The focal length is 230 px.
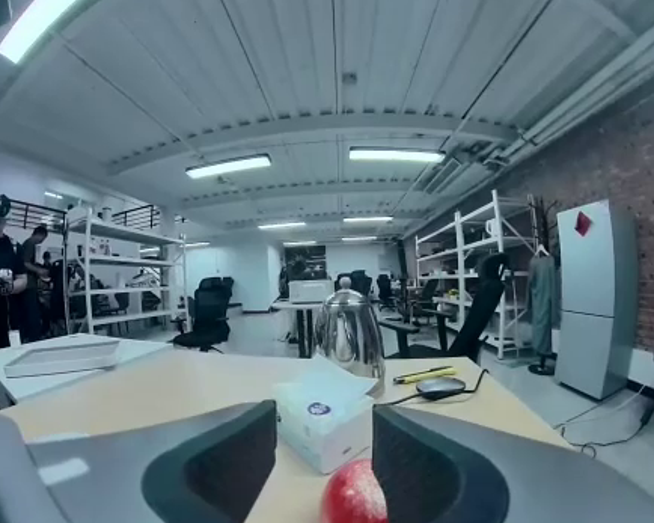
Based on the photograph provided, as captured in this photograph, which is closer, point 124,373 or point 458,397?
point 458,397

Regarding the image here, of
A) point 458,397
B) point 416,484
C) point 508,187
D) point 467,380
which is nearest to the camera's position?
point 416,484

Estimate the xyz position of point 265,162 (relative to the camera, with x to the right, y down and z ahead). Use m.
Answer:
(-0.747, -1.244, 2.730)

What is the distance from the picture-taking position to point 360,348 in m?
0.39

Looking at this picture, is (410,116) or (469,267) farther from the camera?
(469,267)

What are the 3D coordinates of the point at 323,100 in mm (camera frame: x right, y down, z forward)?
(-39, -1714, 2220)

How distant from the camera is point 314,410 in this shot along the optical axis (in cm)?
23.0

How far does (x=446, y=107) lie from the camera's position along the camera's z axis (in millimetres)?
2217

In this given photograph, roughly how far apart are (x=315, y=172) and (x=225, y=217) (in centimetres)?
253.7

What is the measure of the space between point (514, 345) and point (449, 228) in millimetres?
2068

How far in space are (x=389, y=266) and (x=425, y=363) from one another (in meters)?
4.91

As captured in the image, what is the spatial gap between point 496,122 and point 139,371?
149.91 inches

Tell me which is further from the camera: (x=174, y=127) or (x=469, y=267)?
(x=469, y=267)

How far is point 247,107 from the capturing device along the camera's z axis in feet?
7.31

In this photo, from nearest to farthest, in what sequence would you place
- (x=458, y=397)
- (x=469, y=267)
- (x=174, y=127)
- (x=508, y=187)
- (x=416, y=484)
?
1. (x=416, y=484)
2. (x=458, y=397)
3. (x=174, y=127)
4. (x=508, y=187)
5. (x=469, y=267)

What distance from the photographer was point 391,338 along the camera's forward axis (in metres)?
3.53

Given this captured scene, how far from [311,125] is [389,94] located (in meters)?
0.90

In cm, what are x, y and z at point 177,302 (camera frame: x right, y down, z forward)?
(-291.0, 71.9, 391.2)

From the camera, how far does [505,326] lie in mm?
2262

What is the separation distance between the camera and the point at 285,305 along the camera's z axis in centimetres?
246.7

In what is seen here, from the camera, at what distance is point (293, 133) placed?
2.46m

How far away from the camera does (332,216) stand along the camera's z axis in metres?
5.12

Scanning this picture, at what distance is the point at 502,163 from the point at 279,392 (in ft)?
12.02
